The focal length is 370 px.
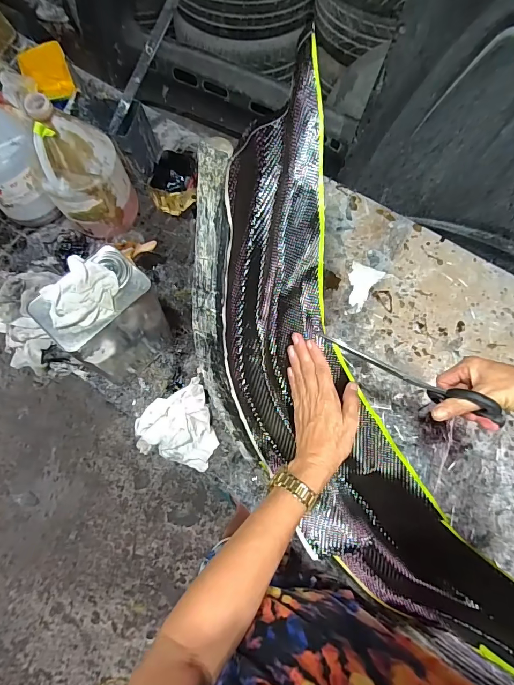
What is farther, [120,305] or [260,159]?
[120,305]

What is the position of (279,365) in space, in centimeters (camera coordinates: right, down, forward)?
(3.2, 3.3, 52.5)

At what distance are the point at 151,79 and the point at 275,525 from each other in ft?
6.556

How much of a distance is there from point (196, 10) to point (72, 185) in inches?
55.76

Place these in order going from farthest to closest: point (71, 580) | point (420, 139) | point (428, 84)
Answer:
point (71, 580)
point (420, 139)
point (428, 84)

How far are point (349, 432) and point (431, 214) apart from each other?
4.034 ft

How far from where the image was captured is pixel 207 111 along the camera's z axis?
172.6 centimetres

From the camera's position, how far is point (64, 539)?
1391 mm

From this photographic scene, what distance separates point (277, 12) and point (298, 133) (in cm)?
153.2

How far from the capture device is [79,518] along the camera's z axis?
1408 millimetres

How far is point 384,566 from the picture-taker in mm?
533

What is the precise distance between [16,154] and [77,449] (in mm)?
1119

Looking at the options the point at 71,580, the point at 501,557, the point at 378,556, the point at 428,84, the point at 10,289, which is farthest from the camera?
the point at 71,580

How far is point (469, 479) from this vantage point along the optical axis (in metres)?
0.656

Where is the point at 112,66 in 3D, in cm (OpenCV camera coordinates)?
(-66.0, -126.6, 169.0)

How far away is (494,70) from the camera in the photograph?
3.378 ft

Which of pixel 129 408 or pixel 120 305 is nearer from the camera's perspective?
pixel 120 305

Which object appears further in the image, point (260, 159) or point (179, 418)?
point (179, 418)

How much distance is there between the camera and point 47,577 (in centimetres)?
136.1

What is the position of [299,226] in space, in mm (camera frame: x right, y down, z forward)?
(55, -148, 472)

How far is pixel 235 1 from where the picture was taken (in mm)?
1464

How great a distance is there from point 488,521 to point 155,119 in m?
1.119

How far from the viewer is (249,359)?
1.619 feet
